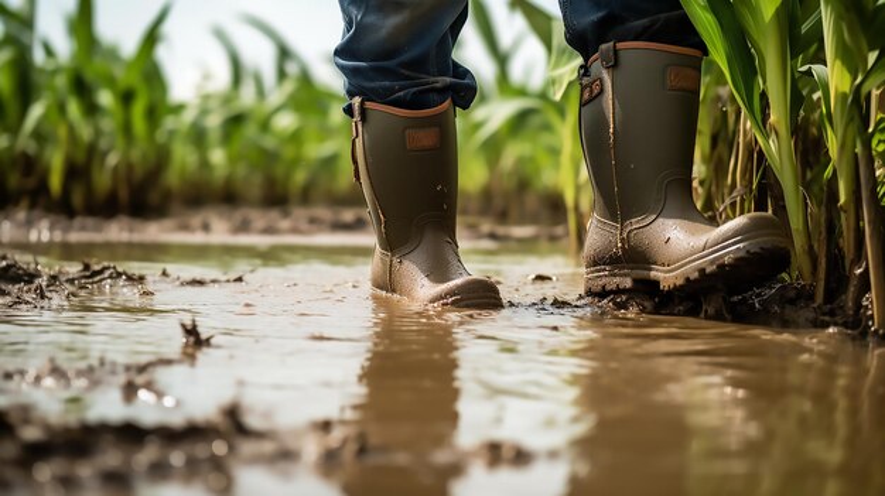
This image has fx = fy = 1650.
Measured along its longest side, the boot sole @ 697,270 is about 0.27 metres.
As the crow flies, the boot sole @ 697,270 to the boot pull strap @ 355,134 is 0.61 metres.
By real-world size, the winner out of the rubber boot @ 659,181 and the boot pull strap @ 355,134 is the rubber boot.
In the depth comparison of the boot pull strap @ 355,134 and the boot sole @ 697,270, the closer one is the boot sole.
